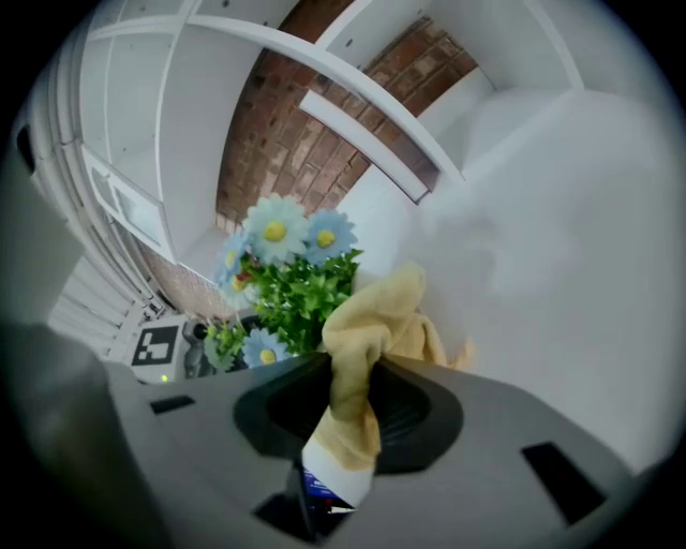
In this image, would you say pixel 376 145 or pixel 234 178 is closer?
pixel 376 145

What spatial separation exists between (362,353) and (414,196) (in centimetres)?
26.9

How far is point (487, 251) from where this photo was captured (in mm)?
133

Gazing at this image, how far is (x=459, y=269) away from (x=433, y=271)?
32 millimetres

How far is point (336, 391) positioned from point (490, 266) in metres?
0.170

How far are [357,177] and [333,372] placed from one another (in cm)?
54.3

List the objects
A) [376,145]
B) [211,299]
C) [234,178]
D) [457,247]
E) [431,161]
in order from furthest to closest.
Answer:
[211,299]
[234,178]
[431,161]
[376,145]
[457,247]

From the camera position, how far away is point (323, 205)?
0.579m

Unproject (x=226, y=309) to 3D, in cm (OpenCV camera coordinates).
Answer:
(-140.0, 41.0, 159.2)

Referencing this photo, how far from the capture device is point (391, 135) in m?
0.369

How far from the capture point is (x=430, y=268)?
188 millimetres

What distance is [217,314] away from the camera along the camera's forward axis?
183.6 cm

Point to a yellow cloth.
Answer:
(370, 323)

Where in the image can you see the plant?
(295, 284)

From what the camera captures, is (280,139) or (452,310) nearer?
(452,310)

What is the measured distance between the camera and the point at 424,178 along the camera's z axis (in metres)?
0.283

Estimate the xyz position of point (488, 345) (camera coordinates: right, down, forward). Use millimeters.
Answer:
(112, 58, 99)

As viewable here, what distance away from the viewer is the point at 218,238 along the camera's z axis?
600mm

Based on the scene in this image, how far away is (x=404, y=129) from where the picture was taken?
19.9 centimetres
